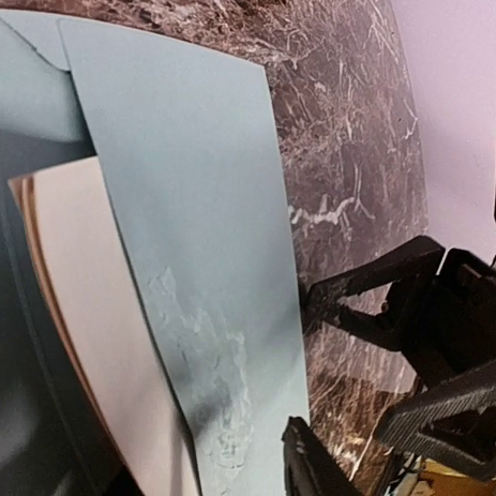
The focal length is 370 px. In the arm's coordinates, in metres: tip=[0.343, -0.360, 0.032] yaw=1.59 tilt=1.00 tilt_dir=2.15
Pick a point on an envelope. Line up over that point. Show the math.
Envelope: pixel (6, 94)
Going straight down, the gripper lands at: (192, 422)
Offset right in the picture ≈ -0.053 m
Offset up in the picture ≈ 0.084 m
Picture right, in the arm's axes = (cos(yaw), sin(yaw)) = (cos(1.59), sin(1.59)) = (-0.019, 1.000)
Picture up, in the arm's axes = (-sin(yaw), cos(yaw)) = (-1.000, -0.019)
Move = offset right × picture right + offset up × picture up = -0.053 × (-0.019, 1.000) + 0.084 × (-1.000, -0.019) = (-0.083, -0.055) m
Target = tip + move = (0.343, -0.360) + (-0.083, -0.055) = (0.260, -0.415) m
Length of the move = √((-0.083)² + (-0.055)²) = 0.100 m
Lined up before the move (within 0.02 m)? 0.100 ≥ 0.02, so no
